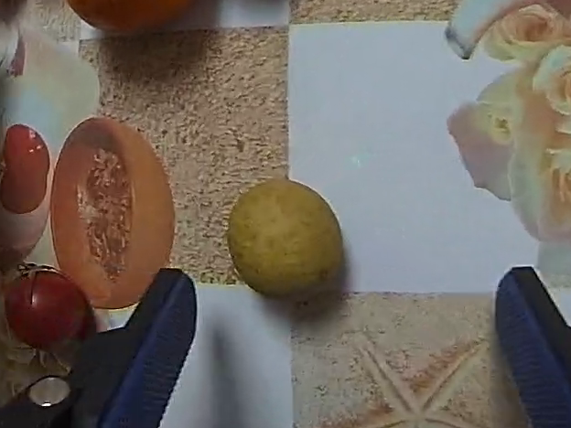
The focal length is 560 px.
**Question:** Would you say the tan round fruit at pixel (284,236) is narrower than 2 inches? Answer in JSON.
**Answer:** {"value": true}

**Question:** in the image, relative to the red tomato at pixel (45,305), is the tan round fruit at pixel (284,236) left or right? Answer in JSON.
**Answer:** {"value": "right"}

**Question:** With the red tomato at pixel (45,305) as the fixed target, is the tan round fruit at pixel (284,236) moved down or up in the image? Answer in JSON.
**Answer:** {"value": "down"}

